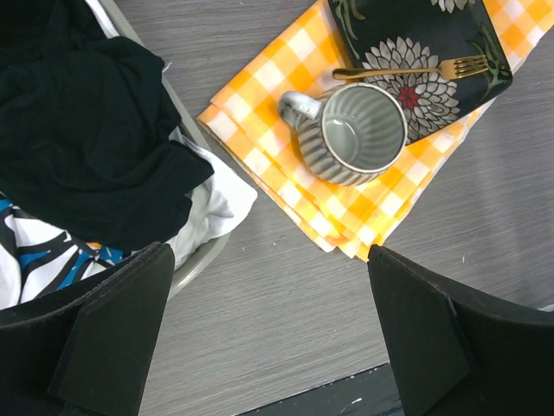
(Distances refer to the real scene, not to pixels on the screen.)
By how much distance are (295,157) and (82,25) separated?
0.224m

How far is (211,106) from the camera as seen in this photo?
347 mm

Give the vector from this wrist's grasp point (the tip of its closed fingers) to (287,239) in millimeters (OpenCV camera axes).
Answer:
(14, 15, 228)

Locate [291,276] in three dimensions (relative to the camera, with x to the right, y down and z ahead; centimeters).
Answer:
(1.5, 7.3, 37.9)

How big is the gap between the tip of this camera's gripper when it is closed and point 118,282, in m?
0.067

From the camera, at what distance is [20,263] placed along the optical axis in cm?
25.6

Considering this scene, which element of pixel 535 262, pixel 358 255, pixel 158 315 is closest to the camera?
pixel 158 315

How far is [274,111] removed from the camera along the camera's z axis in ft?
1.186

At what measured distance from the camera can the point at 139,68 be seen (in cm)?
27.2

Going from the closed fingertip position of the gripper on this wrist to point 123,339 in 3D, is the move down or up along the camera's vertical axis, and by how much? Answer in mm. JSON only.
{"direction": "down", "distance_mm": 20}

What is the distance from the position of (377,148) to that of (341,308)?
0.185 meters

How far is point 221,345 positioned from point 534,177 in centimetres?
46.7

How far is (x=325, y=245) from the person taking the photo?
0.384 meters

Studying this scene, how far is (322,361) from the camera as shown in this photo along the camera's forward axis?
388 millimetres

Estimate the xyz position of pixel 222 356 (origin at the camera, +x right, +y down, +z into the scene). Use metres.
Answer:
(-0.060, 0.156, 0.361)

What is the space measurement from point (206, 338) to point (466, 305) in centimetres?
32.2

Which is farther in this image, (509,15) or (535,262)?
(535,262)

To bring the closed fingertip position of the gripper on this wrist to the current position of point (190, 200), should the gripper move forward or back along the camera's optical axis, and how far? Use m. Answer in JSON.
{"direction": "forward", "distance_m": 0.153}

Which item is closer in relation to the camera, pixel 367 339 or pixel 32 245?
pixel 32 245

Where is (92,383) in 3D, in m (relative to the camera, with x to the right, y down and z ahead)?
(-0.046, 0.043, 0.083)

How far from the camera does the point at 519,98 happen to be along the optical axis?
0.456 metres

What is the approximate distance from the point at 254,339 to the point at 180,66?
0.983 ft

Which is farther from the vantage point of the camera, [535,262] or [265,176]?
[535,262]

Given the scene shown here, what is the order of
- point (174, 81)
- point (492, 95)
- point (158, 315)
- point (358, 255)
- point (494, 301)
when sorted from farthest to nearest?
point (492, 95), point (358, 255), point (174, 81), point (158, 315), point (494, 301)

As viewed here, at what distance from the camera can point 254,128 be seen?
35.6 cm

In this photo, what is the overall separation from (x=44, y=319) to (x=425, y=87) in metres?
0.441

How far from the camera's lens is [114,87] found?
27.3 centimetres
